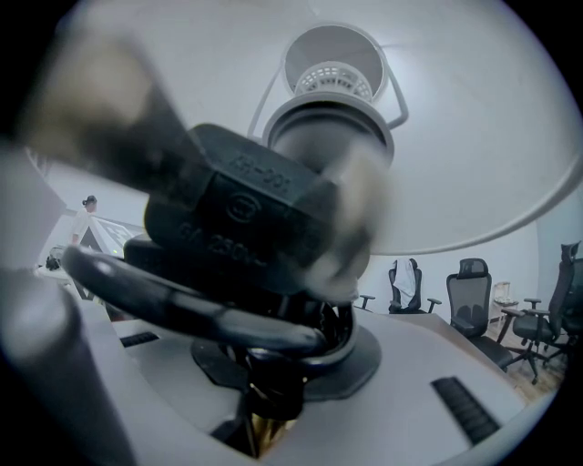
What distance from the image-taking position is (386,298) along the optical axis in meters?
1.642

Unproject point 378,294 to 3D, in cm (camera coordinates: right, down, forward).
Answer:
(127.2, 91.6, 172.2)

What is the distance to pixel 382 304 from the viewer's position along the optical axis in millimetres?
1652

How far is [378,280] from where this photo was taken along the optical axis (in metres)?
1.776

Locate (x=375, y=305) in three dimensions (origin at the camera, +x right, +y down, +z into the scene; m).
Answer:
(1.232, 1.077, 1.695)

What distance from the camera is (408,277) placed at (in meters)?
1.499

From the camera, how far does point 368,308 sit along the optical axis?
1.732 m

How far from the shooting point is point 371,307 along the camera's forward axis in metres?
1.720

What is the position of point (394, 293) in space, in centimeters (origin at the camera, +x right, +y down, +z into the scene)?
(139.5, 83.3, 151.4)

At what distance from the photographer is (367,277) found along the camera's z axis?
187.5cm

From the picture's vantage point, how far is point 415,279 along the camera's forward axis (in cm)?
145.9

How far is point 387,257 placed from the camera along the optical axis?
1.788m
